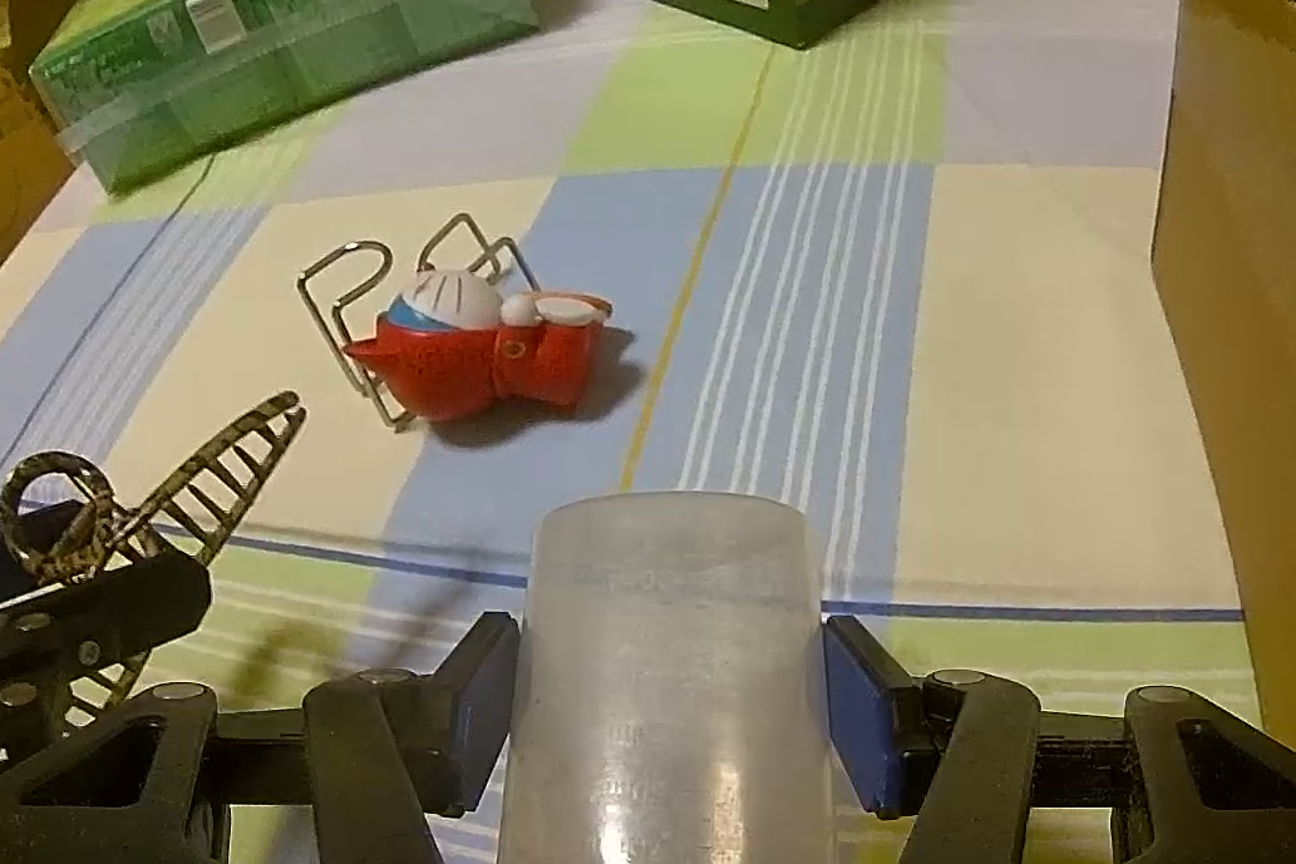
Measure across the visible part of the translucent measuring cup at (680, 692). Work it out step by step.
True size ≈ 4.2 cm
Edge pixels: (516, 696), (822, 690)
Size in the image = √((822 - 516)² + (696 - 690)²) = 306 px
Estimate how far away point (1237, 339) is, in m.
0.19
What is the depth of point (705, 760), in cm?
11.3
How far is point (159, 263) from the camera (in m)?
0.40
